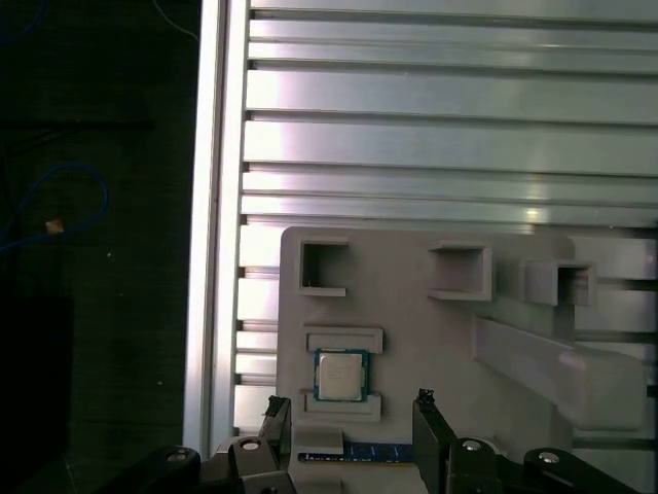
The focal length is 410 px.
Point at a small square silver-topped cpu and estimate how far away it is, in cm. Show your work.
Location: (341, 369)
Endpoints: (340, 401), (341, 351)
Apparent size = √((341 − 340)² + (401 − 351)²) = 50 px
True size ≈ 3.4 cm
Distance = focal length × true size / apparent size = 410 × 3.4 / 50 = 27.9 cm
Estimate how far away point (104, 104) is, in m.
1.198
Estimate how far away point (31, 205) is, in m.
1.187
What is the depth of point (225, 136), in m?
0.310
